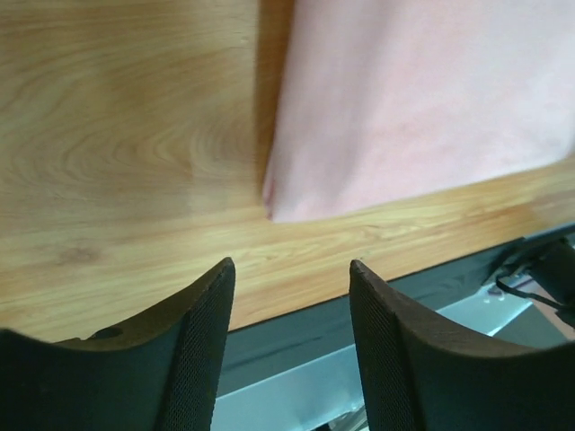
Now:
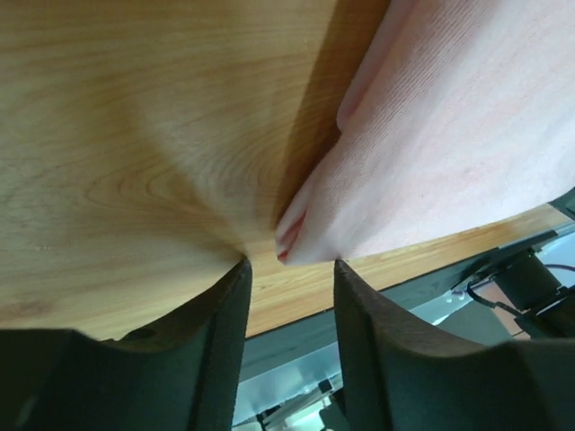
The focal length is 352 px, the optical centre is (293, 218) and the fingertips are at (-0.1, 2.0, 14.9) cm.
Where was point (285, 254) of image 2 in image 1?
[271, 212]
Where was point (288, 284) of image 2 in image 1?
[293, 257]
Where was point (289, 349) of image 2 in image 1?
[314, 339]
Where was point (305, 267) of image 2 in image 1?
[301, 236]
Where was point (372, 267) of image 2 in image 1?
[375, 247]
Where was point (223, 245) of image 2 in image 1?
[222, 207]
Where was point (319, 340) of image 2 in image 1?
[347, 331]
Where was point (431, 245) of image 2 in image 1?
[435, 226]
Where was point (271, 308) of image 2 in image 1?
[281, 285]
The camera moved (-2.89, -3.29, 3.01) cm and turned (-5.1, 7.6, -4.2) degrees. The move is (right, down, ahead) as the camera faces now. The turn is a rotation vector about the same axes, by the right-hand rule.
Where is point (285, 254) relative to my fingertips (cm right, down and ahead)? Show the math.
Same point in image 1: (271, 212)
Lens distortion: small
Without the rotation = (271, 212) rotated by (5.1, -7.6, 4.2) degrees = (225, 177)
Shift in y = 177 - 254 = -77 px
Pixels from centre = 177 - 218 = -41 px
Depth = (focal length * move down - pixels from centre * move ahead) / shift = (352 * (-3.29) - (-41) * 3.01) / (-77) = (-1158.08 - (-123.41)) / (-77) = -1034.67 / (-77) = 13.4 cm
Right of the camera = (x - centre x) * depth / focal length = (285 - 293) * 13.4 / 352 = -0.3 cm
Down from the camera = (y - centre y) * depth / focal length = (254 - 218) * 13.4 / 352 = 1.4 cm
From the fingertips = (right, down, depth) - fingertips = (-0.3, 1.4, 13.4) - (-0.1, 2.0, 14.9) = (-0.2, -0.6, -1.5) cm
Between the fingers? maybe
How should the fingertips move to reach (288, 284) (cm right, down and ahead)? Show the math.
Same point in image 1: (293, 257)
Lens distortion: small
Without the rotation = (293, 257) rotated by (5.1, -7.6, 4.2) degrees = (244, 224)
Shift in y = 224 - 284 = -60 px
Pixels from centre = 224 - 218 = 6 px
Depth = (focal length * move down - pixels from centre * move ahead) / shift = (352 * (-3.29) - 6 * 3.01) / (-60) = (-1158.08 - 18.06) / (-60) = -1176.14 / (-60) = 19.6 cm
Right of the camera = (x - centre x) * depth / focal length = (288 - 293) * 19.6 / 352 = -0.3 cm
Down from the camera = (y - centre y) * depth / focal length = (284 - 218) * 19.6 / 352 = 3.7 cm
From the fingertips = (right, down, depth) - fingertips = (-0.3, 3.7, 19.6) - (-0.1, 2.0, 14.9) = (-0.2, 1.7, 4.7) cm
Between the fingers? no
